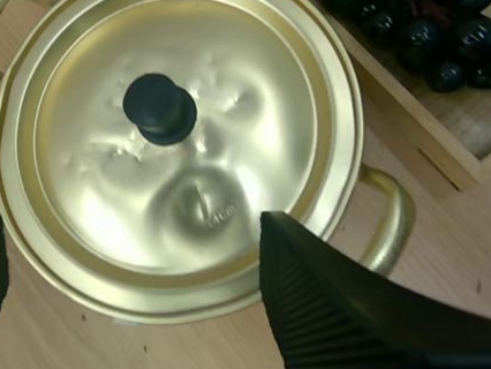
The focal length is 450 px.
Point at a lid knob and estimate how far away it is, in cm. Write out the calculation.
Position in the image: (160, 106)
Opposite edges: (139, 129), (181, 87)
Span in pixels = √((181 − 139)² + (129 − 87)²) = 59 px
Real span ≈ 2.3 cm
Distance from the camera = focal length × real span / span in pixels = 450 × 2.3 / 59 = 17.5 cm
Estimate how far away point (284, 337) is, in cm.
9.8
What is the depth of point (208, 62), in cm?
20.8
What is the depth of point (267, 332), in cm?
23.8
